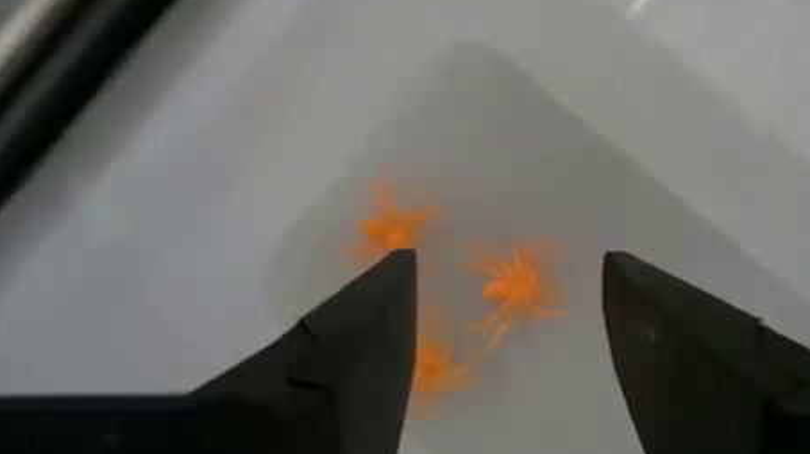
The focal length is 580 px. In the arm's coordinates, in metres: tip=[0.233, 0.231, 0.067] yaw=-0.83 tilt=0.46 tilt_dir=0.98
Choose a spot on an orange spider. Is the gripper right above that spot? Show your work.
Orange spider: pixel (519, 286)
Going straight down, the gripper lands at: (518, 259)
Offset right in the picture ≈ 0.000 m
Offset up in the picture ≈ -0.007 m
Picture right, in the arm's axes = (cos(yaw), sin(yaw)) = (cos(-0.83), sin(-0.83)) = (0.675, -0.738)
Picture up, in the arm's axes = (-sin(yaw), cos(yaw)) = (0.738, 0.675)
Move = offset right · picture right + offset up · picture up = 0.000 · (0.675, -0.738) + (-0.007) · (0.738, 0.675) = (-0.005, -0.005) m
New position = tip + move = (0.233, 0.231) + (-0.005, -0.005) = (0.228, 0.226) m
Length of the move = √((-0.005)² + (-0.005)²) = 0.007 m
Lined up (within 0.02 m)? 0.007 < 0.02, so yes
